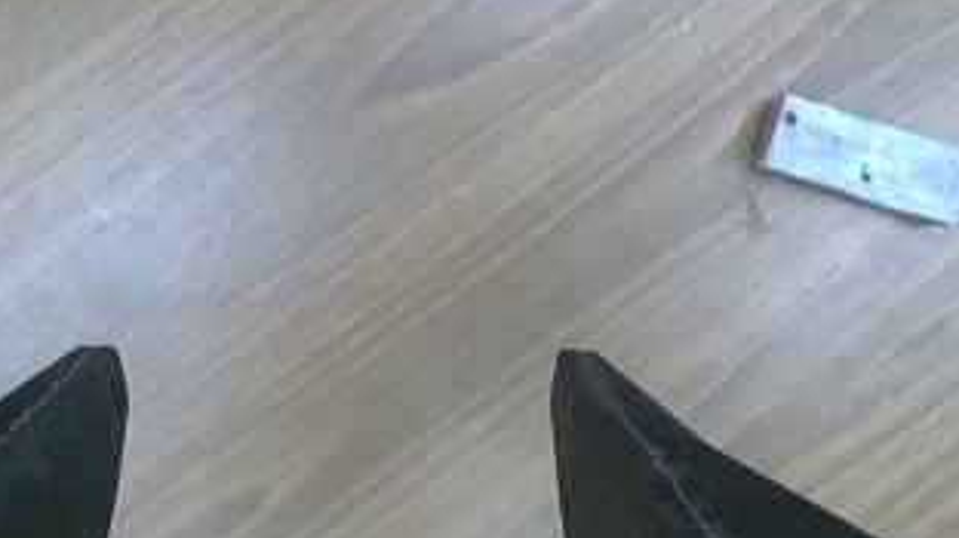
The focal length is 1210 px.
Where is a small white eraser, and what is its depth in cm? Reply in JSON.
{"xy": [880, 164], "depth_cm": 31.2}
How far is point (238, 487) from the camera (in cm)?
31.4
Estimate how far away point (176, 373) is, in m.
0.314
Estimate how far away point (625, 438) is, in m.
0.111
